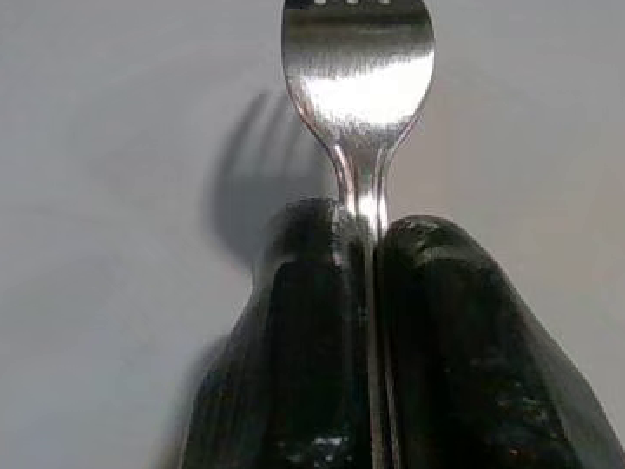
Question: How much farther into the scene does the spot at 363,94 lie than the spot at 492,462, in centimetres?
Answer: roughly 5.8 cm

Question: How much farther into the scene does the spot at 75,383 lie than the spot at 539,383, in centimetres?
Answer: roughly 5.2 cm

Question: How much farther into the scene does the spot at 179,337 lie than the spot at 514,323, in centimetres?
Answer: roughly 5.1 cm

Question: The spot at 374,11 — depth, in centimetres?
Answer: roughly 12.3 cm

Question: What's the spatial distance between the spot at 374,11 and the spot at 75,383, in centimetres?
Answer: roughly 8.1 cm

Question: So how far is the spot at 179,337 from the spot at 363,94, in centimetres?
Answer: roughly 5.2 cm

